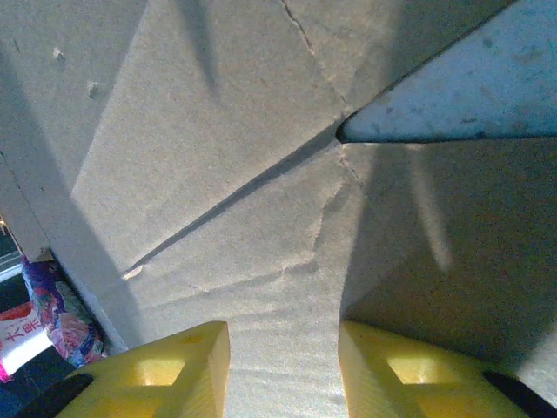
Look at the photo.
depth of the point at (234, 60) = 3.2 in.
distance camera to the point at (511, 373) = 2.6 in.
farther item, the point at (294, 265) vs the point at (110, 205) = The point at (110, 205).
real distance the point at (294, 265) to the point at (61, 191) = 8.4 in.
